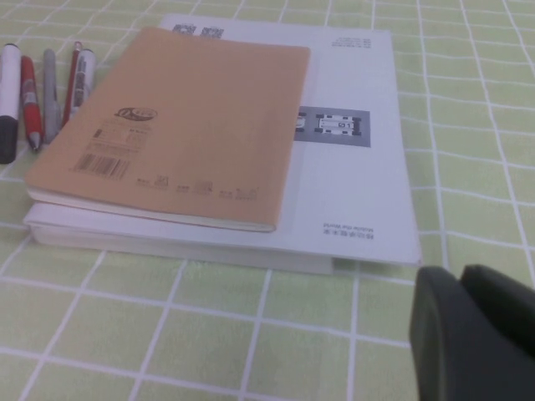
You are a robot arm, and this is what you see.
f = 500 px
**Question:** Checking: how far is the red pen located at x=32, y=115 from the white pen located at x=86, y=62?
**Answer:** ~7.9 cm

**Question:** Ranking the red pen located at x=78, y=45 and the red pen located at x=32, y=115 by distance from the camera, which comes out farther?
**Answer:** the red pen located at x=78, y=45

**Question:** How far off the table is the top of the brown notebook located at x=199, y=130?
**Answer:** ~3.6 cm

